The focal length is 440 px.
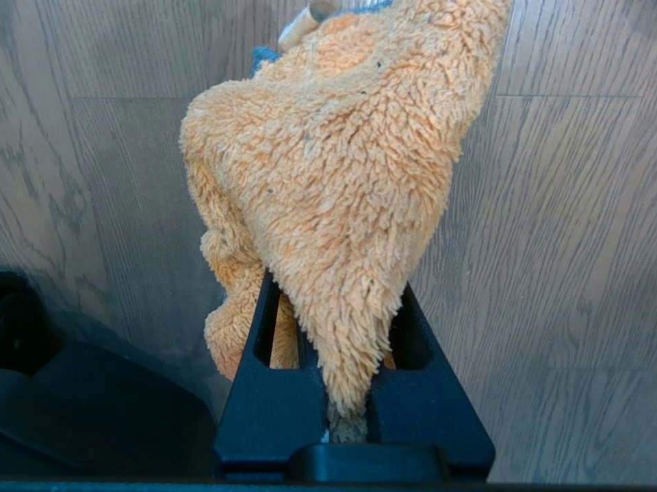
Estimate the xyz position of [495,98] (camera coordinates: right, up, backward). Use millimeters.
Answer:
(136, 121, -374)

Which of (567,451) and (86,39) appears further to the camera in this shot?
(567,451)

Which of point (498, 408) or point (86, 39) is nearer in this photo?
point (86, 39)

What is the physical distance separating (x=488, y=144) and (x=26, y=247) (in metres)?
0.451

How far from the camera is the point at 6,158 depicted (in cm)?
37.1

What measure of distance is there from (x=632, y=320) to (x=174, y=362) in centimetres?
50.9

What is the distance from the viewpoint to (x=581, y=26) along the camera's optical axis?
351 mm

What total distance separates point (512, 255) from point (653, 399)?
0.928ft

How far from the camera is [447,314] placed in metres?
0.494

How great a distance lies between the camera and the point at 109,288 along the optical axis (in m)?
0.449

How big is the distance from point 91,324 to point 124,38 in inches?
11.93

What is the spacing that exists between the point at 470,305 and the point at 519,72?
23.8 cm

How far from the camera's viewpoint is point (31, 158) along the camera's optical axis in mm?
374

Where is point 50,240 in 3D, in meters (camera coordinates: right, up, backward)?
(-0.277, 0.005, -0.417)

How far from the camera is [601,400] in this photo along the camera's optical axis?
1.826 feet

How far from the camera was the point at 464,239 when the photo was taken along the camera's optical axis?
446mm

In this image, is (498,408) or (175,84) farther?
(498,408)

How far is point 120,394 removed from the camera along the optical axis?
449 millimetres

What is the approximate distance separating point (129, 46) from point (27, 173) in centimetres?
15.6

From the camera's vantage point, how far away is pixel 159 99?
358 millimetres

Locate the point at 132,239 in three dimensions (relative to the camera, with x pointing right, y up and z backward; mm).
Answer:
(-195, 6, -423)
